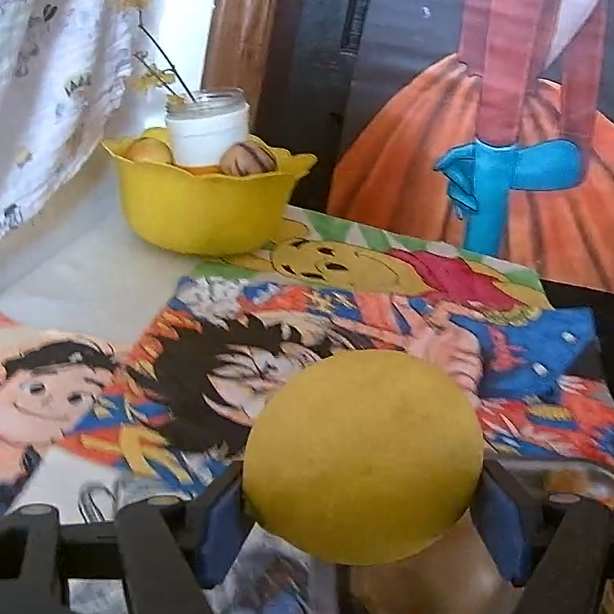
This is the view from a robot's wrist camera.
If the white cup is nudged a bit to the left in the camera view, does the horizontal gap between it and the smooth round yellow fruit at x=365, y=454 shrink? Return JSON. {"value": "no"}
So that the arms' paths don't cross, which object should the right-hand arm in the image handle, the white cup or the smooth round yellow fruit at x=365, y=454? Return JSON. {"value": "the smooth round yellow fruit"}
Does a rightward nudge carry the bowl at x=211, y=216 away from the centre or toward the centre of the image? Return JSON. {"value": "toward the centre"}
If this picture were projected onto a screen, which side would the bowl at x=211, y=216 be on for the audience in front: left or right? Return JSON. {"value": "left"}
